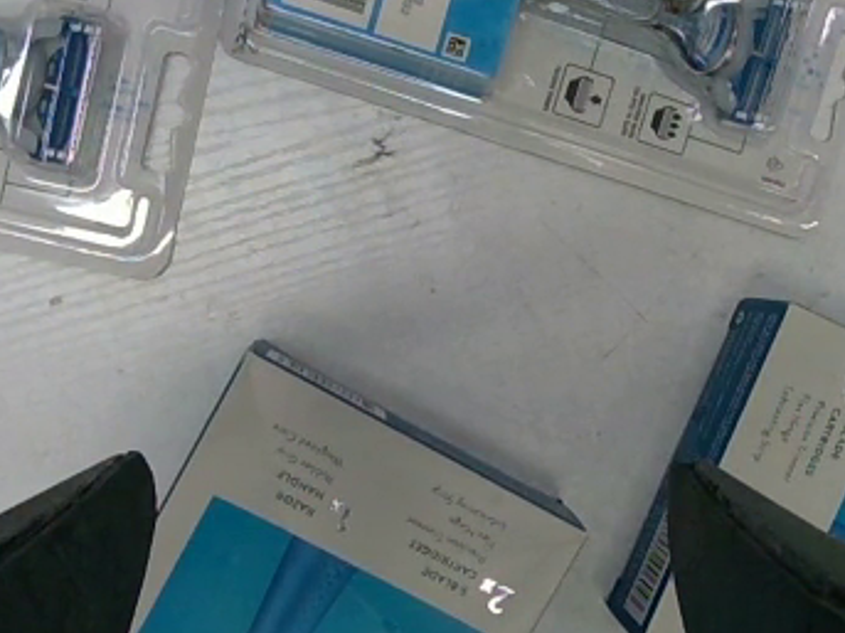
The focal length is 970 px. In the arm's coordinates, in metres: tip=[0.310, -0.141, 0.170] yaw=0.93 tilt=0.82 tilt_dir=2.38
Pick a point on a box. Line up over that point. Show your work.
Box: pixel (348, 580)
Going straight down, the gripper lands at: (373, 382)
Offset right in the picture ≈ -0.008 m
Offset up in the picture ≈ -0.053 m
Picture right, in the arm's axes = (cos(yaw), sin(yaw)) = (cos(0.93), sin(0.93)) = (0.598, 0.802)
Picture up, in the arm's axes = (-sin(yaw), cos(yaw)) = (-0.802, 0.598)
Move = offset right · picture right + offset up · picture up = -0.008 · (0.598, 0.802) + (-0.053) · (-0.802, 0.598) = (0.038, -0.038) m
New position = tip + move = (0.310, -0.141) + (0.038, -0.038) = (0.348, -0.179) m
Length of the move = √(0.038² + (-0.038)²) = 0.054 m
Lined up already (within 0.02 m)? 0.054 ≥ 0.02, so no
